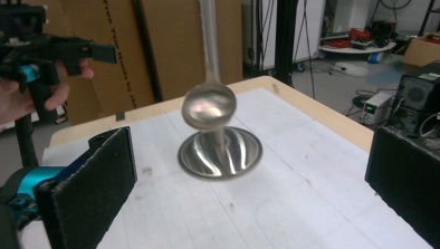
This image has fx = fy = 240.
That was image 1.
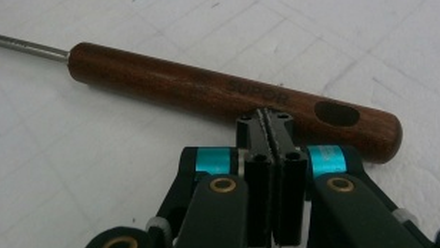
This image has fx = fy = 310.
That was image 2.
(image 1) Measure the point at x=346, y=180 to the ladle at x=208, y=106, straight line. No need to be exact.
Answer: about 23 cm
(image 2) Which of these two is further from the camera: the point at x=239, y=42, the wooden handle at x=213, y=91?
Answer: the point at x=239, y=42
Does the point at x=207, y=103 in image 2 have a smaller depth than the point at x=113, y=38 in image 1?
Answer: yes
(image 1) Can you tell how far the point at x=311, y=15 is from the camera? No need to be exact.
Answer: about 231 cm
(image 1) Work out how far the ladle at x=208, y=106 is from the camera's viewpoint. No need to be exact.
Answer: about 30 cm
